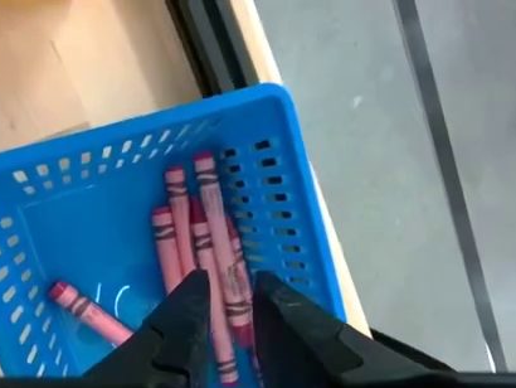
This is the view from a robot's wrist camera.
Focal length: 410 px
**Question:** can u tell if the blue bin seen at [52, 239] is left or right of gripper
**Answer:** Left

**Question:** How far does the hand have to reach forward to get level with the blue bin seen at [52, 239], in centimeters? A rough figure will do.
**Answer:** 6cm

